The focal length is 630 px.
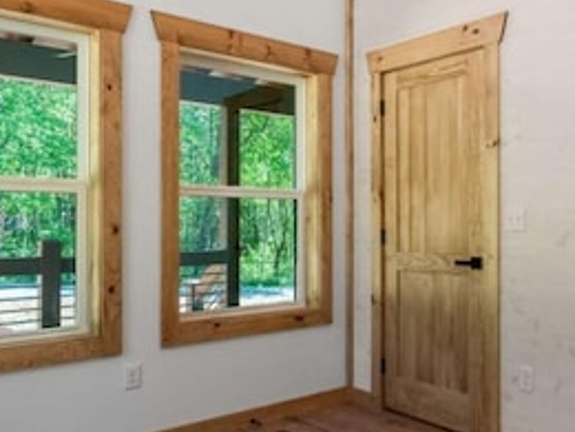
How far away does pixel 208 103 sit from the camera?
12.6 ft

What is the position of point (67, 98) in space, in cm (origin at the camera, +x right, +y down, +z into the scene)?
(-100, -57, 342)

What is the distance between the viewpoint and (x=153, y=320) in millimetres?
3503

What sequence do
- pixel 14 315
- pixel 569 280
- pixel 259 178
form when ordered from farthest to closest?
pixel 259 178, pixel 14 315, pixel 569 280

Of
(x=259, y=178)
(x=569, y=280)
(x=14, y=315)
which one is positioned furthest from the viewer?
(x=259, y=178)

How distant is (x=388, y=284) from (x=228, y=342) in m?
0.98

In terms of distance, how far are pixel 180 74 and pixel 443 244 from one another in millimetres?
1692

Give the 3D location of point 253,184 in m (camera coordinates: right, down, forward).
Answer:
(-0.16, -0.18, 3.92)

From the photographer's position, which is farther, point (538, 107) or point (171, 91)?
point (171, 91)

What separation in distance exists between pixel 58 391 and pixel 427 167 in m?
2.15

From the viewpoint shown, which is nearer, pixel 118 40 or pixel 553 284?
pixel 553 284

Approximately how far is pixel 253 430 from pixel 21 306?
4.32 feet

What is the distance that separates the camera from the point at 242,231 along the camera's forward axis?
390 centimetres

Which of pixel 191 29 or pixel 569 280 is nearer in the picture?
pixel 569 280

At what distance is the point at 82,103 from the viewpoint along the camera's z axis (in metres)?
3.42

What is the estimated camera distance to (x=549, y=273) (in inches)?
109

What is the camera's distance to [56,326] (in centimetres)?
339

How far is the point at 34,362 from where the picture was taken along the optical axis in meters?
3.20

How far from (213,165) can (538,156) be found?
186 cm

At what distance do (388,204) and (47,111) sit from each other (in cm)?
182

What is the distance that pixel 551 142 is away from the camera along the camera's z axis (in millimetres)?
2765

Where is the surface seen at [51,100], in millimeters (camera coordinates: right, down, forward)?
(-1059, -545, 3381)

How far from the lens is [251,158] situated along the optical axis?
155 inches
